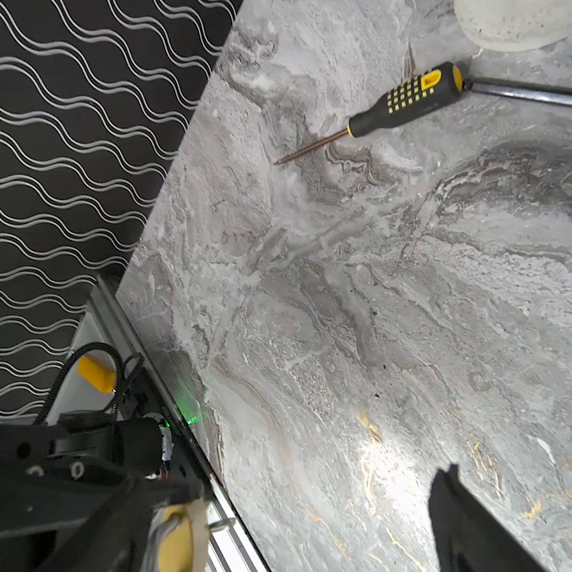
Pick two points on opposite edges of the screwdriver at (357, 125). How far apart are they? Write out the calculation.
True size ≈ 18.9 cm
Endpoints: (275, 164), (462, 76)
Size in the image = sqrt((462 - 275)^2 + (164 - 76)^2) = 207 px
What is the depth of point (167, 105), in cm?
54.5
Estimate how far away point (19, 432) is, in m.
0.170
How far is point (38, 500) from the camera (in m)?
0.122
